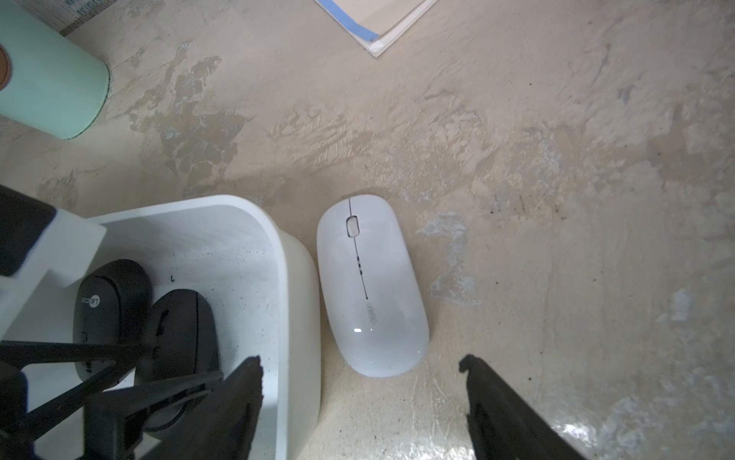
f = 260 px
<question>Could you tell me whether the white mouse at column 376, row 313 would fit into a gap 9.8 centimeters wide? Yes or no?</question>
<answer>Yes</answer>
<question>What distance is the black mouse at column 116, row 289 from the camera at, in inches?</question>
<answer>8.3 inches</answer>
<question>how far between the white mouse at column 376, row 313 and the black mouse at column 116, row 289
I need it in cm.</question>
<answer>21.9 centimeters</answer>
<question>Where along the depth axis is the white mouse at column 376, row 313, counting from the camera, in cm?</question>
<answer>14.8 centimeters</answer>
